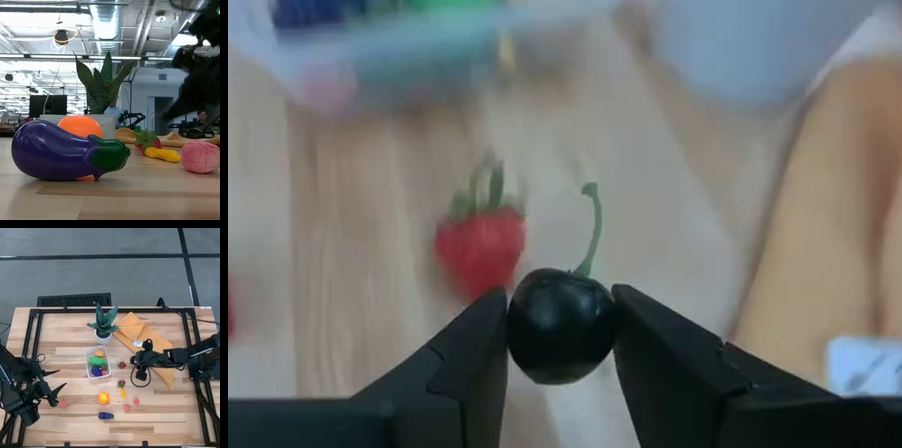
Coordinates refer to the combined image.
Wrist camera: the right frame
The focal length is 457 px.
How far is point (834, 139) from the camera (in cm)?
21.2
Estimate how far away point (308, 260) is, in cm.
16.9
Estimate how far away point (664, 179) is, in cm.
20.7
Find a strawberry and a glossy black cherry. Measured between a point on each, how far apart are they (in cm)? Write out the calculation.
Strawberry: pixel (481, 246), depth ≈ 15.1 cm
Glossy black cherry: pixel (559, 324), depth ≈ 9.5 cm
Difference across the image ≈ 2.5 cm
Depth difference = 15.1 - 9.5 = 5.6 cm
Total distance = sqrt(difference across the image^2 + depth difference^2) = sqrt(2.5^2 + 5.6^2) = 6.1 cm
